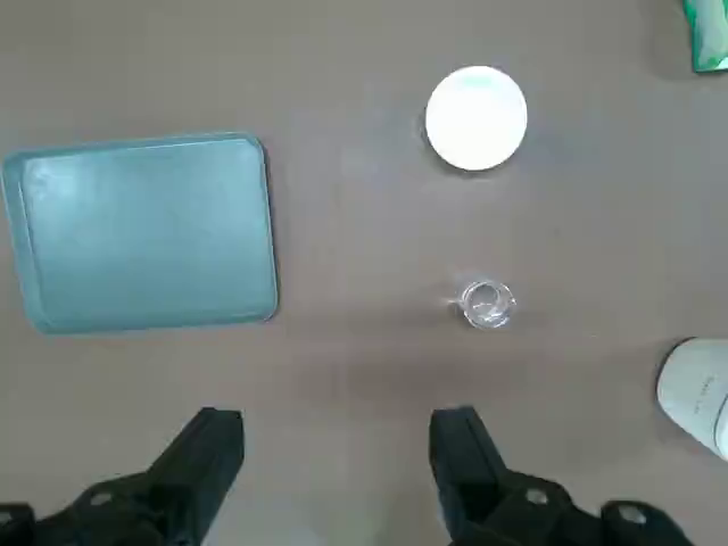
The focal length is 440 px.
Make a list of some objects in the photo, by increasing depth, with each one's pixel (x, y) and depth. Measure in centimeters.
1. white cylindrical container: [693, 379]; 53.0 cm
2. white round lid: [477, 116]; 53.4 cm
3. blue plastic tray: [174, 231]; 58.5 cm
4. clear glass cup: [487, 304]; 59.1 cm

